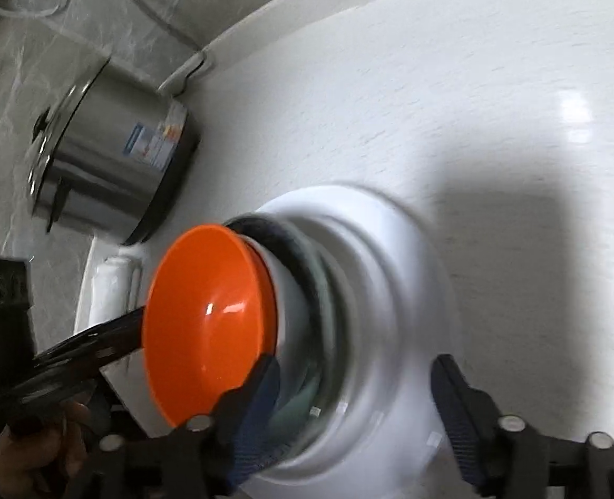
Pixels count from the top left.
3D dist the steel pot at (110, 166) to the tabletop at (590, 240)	465 mm.
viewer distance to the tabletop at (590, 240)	119 mm.
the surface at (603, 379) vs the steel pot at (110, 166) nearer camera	The surface at (603, 379).
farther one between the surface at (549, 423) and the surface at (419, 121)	The surface at (419, 121).
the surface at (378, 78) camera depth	254 mm.
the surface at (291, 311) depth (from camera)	133 mm.
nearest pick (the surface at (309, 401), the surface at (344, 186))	The surface at (309, 401).
